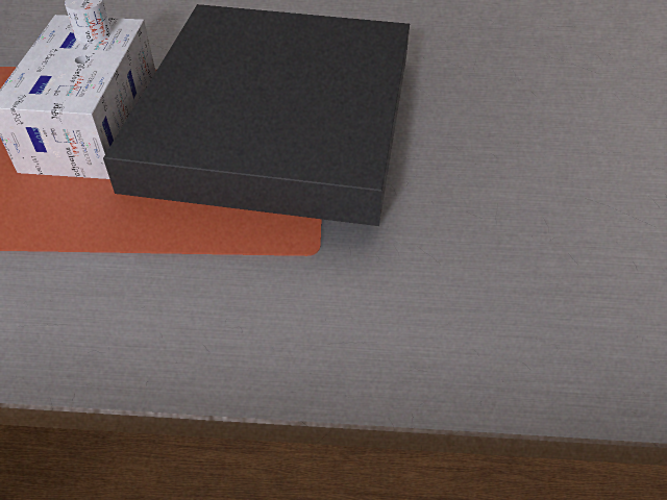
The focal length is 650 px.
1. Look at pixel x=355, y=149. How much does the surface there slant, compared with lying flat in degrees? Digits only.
0
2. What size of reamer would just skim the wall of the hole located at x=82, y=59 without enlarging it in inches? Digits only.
0.5
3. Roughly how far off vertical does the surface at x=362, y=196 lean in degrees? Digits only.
0
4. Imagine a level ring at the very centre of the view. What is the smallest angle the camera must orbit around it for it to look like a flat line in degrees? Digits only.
49
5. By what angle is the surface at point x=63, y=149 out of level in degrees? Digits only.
90
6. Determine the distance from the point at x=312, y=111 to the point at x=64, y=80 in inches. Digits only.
7.7
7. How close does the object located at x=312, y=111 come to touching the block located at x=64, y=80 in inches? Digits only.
0.3
